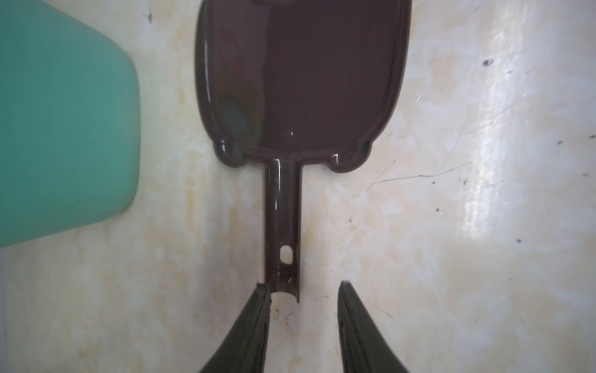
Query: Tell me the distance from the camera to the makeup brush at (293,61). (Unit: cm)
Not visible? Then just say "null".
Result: null
Query: between the point at (351,347) and the point at (288,89) which is further from camera
Result: point at (288,89)
Query: Work out how far the dark brown dustpan at (306,81) is from the camera's viewpoint. (Unit: cm)
Not visible? Then just say "null".
Result: 16.4
